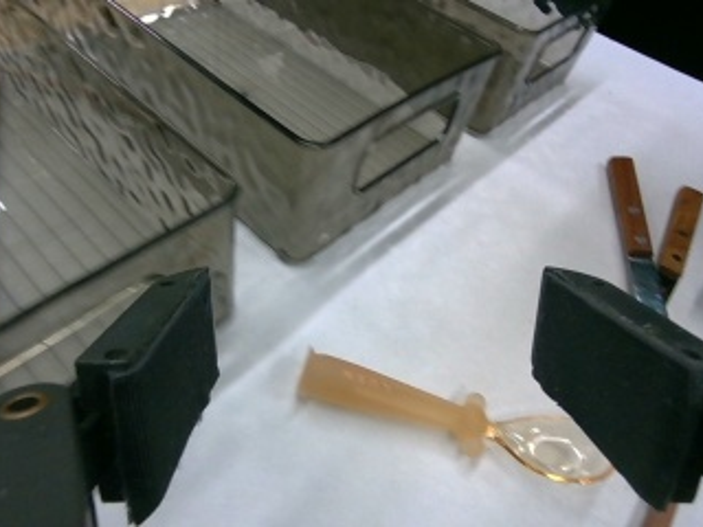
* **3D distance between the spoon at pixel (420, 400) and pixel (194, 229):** 4 inches
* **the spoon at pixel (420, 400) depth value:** 8 inches
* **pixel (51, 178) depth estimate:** 10 inches
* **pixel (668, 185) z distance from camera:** 14 inches
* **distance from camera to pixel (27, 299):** 8 inches
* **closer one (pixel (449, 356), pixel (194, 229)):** pixel (194, 229)
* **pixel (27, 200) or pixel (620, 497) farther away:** pixel (27, 200)
